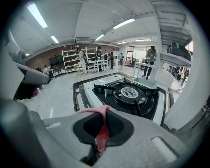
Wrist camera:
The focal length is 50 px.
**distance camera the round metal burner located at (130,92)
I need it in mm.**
186 mm.

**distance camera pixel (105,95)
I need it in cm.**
17.0 cm.

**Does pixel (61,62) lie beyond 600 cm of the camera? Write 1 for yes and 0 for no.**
0

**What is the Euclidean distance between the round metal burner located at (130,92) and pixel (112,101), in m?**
0.092 m.

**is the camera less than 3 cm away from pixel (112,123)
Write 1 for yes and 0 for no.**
0

